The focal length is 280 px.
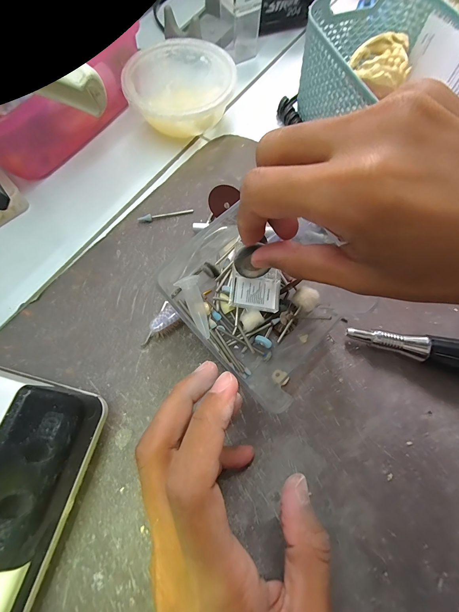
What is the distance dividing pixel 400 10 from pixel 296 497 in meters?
0.39

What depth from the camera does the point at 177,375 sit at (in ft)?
0.67

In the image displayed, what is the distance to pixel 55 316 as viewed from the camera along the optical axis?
0.708 ft

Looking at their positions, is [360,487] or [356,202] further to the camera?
[360,487]

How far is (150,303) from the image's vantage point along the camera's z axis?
0.22 metres

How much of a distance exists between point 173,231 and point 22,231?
138 mm

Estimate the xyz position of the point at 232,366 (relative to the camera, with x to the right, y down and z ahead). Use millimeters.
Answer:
(2, 42, 195)

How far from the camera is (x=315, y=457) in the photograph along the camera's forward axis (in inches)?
7.31

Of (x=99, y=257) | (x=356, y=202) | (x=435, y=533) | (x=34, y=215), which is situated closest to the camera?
(x=356, y=202)

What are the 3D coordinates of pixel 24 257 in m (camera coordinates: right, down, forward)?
(-0.180, -0.043, 0.248)

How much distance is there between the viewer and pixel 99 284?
226 mm

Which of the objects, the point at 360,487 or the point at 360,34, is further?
the point at 360,34

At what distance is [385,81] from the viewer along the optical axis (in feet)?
0.82

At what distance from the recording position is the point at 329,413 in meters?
0.20

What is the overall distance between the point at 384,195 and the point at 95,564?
23.6 cm

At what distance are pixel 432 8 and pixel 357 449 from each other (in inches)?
14.27

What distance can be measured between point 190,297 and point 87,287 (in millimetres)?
96

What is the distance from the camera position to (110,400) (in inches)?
7.69

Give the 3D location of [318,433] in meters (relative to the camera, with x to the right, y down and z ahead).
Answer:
(0.060, 0.086, 0.191)

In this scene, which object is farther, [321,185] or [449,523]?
[449,523]

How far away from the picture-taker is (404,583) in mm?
163

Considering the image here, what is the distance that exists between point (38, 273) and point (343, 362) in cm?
26.4

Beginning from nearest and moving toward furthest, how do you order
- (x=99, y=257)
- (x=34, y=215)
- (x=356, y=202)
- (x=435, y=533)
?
(x=356, y=202) < (x=435, y=533) < (x=99, y=257) < (x=34, y=215)
